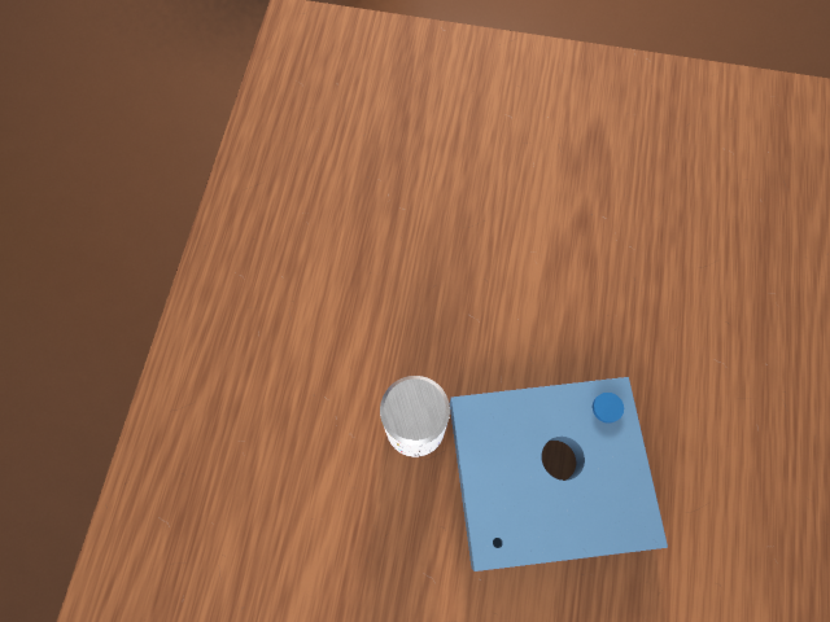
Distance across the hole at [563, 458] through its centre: 45 millimetres
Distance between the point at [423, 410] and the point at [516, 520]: 161 millimetres
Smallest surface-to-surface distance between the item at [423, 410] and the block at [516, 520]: 9 millimetres
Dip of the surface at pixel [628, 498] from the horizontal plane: 0°
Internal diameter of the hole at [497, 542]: 10 millimetres
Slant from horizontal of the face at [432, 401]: 0°
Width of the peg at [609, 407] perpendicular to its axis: 32 millimetres
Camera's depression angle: 71°
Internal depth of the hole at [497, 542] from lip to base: 12 millimetres
